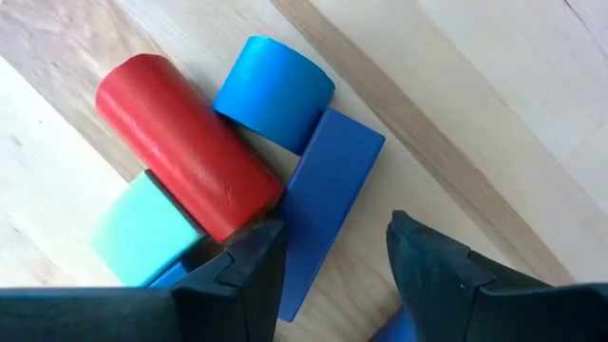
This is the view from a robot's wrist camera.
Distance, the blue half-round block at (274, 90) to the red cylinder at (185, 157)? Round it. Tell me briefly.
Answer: From the blue half-round block at (274, 90) to the red cylinder at (185, 157) it is 0.03 metres.
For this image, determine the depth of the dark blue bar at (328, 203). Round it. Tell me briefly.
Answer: The range from the camera to the dark blue bar at (328, 203) is 0.10 metres.
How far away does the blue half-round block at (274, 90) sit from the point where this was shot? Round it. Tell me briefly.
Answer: Measured from the camera, the blue half-round block at (274, 90) is 0.10 metres away.
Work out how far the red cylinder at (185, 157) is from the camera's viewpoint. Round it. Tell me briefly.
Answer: The distance between the lens and the red cylinder at (185, 157) is 0.09 metres.
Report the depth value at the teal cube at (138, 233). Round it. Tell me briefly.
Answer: The teal cube at (138, 233) has a depth from the camera of 0.10 metres.
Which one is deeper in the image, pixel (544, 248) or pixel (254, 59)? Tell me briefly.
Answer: Out of pixel (254, 59) and pixel (544, 248), the one further from the camera is pixel (544, 248).
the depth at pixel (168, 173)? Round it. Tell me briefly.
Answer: Pixel (168, 173) lies at roughly 0.09 metres from the camera.
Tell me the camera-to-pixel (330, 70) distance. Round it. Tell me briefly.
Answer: Measured from the camera, pixel (330, 70) is 0.11 metres away.
